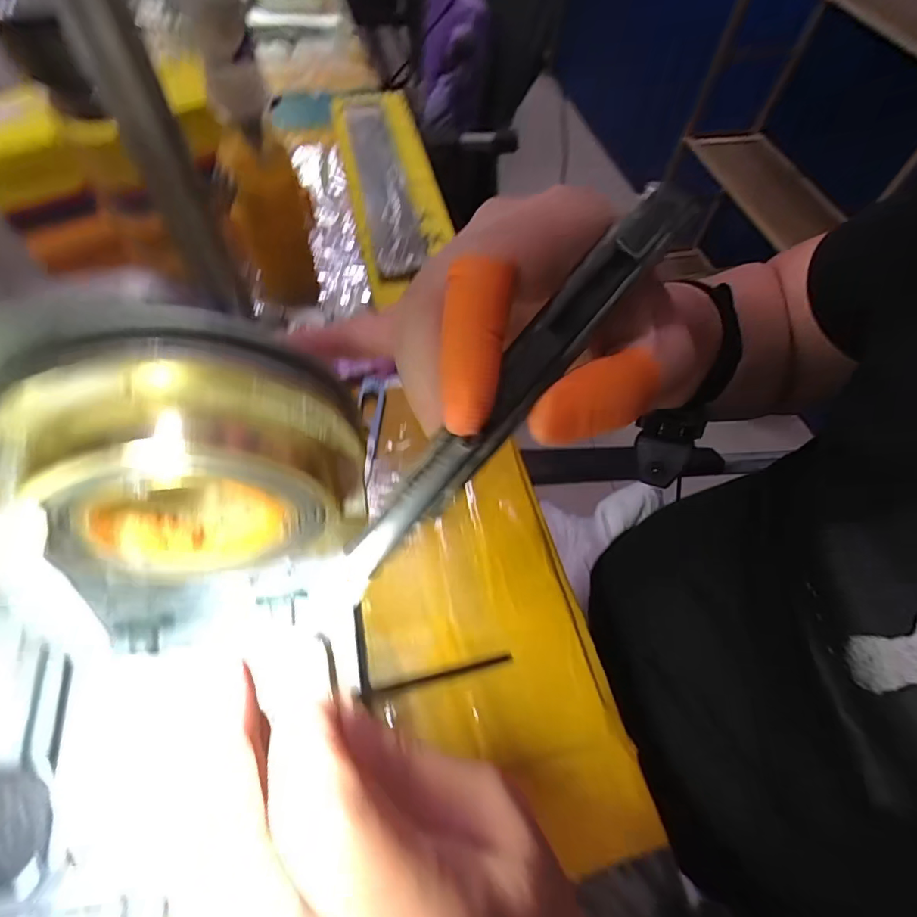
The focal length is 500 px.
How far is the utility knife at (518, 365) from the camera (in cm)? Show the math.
Opposite edges: (682, 196), (346, 571)
Physical size across the line of sight ~ 15.3 cm
Apparent size = sqrt((682 - 346)**2 + (571 - 196)**2) = 504 px
Distance from the camera = focal length * physical size / apparent size = 500 * 15.3 / 504 = 15.2 cm
